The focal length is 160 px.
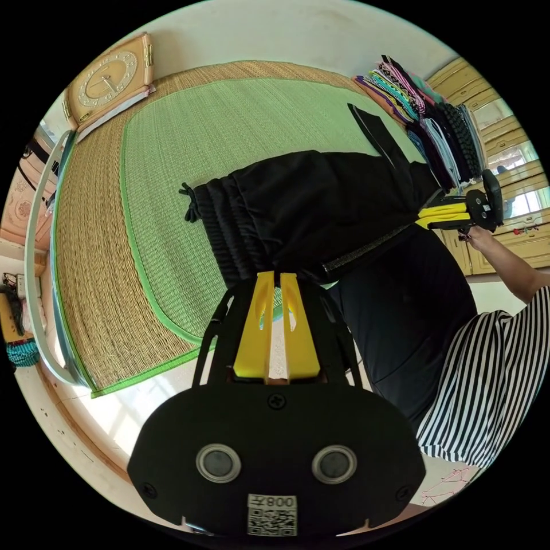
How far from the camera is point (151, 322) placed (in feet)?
0.69

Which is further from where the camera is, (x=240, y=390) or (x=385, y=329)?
(x=385, y=329)

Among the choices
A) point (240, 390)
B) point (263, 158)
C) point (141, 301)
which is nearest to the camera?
point (240, 390)

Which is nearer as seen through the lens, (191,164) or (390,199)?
(191,164)

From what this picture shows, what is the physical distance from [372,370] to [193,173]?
544mm

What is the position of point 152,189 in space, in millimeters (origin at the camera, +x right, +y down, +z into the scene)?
(-234, -169, 220)

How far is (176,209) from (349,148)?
457 millimetres

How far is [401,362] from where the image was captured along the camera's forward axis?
242mm

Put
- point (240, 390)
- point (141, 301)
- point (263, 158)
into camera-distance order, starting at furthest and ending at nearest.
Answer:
1. point (263, 158)
2. point (141, 301)
3. point (240, 390)

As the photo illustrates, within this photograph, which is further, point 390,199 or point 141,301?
point 390,199

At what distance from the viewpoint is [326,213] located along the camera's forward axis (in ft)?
0.88

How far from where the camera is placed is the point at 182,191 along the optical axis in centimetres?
23.2

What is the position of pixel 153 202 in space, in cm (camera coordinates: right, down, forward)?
(-22.3, -13.9, 22.1)

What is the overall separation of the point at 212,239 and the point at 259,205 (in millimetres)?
90

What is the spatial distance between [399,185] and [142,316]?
67.4cm

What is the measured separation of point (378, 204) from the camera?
11.97 inches

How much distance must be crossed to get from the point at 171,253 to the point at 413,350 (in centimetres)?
47.7

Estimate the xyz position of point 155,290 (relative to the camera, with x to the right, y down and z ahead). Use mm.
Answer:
(-194, 16, 215)

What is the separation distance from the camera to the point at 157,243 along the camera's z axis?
0.22 m

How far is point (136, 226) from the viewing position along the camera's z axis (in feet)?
0.70

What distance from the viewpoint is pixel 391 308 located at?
29.4cm

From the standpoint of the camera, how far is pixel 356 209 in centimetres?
28.6

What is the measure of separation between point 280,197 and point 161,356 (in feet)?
1.09
